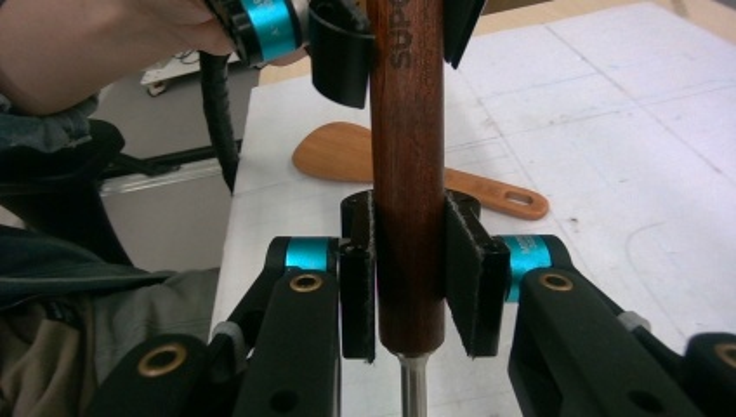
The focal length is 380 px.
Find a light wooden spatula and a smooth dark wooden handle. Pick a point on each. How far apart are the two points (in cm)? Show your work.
Light wooden spatula: pixel (330, 157), depth ≈ 34.4 cm
Smooth dark wooden handle: pixel (407, 105), depth ≈ 8.4 cm
Offset in the image plane ≈ 4.9 cm
Depth offset = 34.4 - 8.4 = 26.0 cm
Distance = sqrt(offset in the image plane^2 + depth offset^2) = sqrt(4.9^2 + 26.0^2) = 26.5 cm
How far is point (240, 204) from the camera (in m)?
0.331
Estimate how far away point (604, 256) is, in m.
0.240
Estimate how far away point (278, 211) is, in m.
0.317
